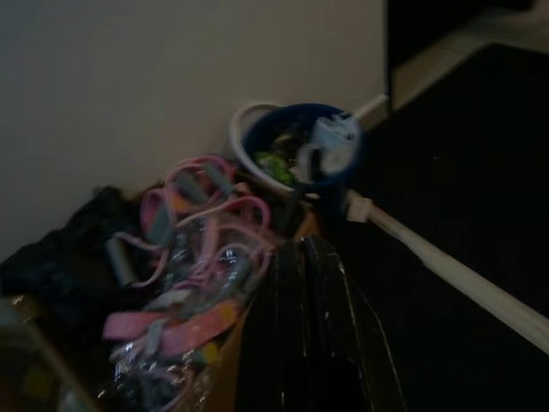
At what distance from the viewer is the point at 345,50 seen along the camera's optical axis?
3.062 ft

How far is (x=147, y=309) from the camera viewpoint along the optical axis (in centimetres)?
61.7

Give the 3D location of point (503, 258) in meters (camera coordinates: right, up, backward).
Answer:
(0.530, -0.128, -0.826)

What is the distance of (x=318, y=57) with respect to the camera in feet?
2.95

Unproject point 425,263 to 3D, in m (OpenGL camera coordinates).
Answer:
(0.361, -0.144, -0.865)

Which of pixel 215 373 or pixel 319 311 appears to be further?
pixel 215 373

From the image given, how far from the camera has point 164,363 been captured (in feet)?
1.71

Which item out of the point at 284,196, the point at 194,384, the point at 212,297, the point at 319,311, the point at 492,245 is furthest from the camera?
the point at 492,245

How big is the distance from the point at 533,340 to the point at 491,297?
4.19 inches

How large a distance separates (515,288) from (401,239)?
0.880 ft

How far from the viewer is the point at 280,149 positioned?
83.6cm

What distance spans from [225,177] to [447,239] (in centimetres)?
57.8

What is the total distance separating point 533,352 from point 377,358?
0.83 meters

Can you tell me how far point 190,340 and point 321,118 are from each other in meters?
0.58

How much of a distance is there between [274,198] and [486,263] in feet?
1.74

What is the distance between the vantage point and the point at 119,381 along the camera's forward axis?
552 mm

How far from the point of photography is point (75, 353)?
0.64m

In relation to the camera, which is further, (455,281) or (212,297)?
(455,281)

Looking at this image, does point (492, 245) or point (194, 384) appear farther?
point (492, 245)

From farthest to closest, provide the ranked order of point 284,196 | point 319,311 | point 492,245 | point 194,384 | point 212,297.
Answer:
point 492,245, point 284,196, point 212,297, point 194,384, point 319,311

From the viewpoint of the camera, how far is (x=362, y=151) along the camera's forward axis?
0.79 metres

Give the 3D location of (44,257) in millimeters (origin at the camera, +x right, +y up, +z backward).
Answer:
(-420, -94, -624)

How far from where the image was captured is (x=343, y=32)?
898 millimetres
